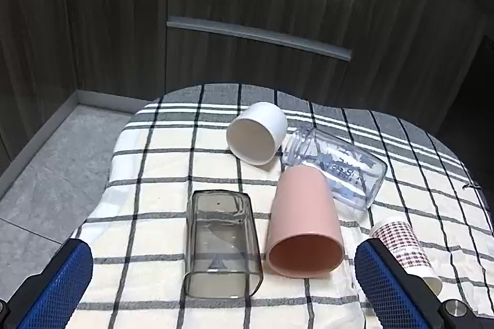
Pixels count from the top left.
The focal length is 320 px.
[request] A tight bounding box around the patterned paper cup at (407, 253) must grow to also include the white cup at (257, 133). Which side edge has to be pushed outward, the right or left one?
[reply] Left.
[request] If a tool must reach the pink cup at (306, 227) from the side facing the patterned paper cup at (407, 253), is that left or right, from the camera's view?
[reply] Right.
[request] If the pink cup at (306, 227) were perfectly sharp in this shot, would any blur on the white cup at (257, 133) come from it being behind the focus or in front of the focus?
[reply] Behind the focus.
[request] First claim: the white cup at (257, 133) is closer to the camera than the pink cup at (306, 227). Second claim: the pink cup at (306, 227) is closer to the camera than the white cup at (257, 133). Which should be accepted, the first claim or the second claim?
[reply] The second claim.
